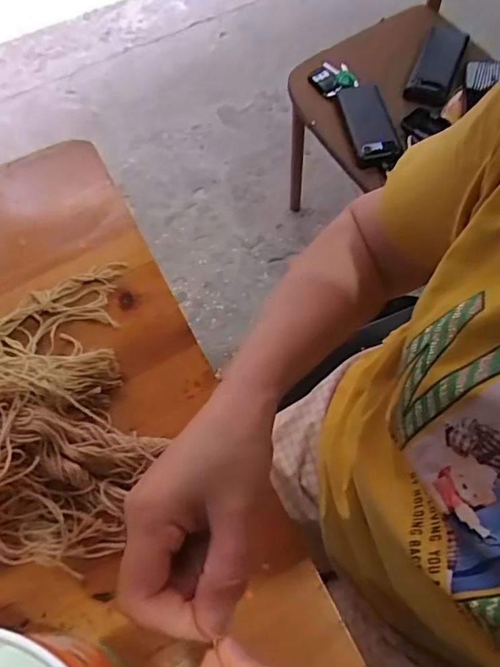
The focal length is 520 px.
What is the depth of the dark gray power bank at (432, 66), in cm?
90.3
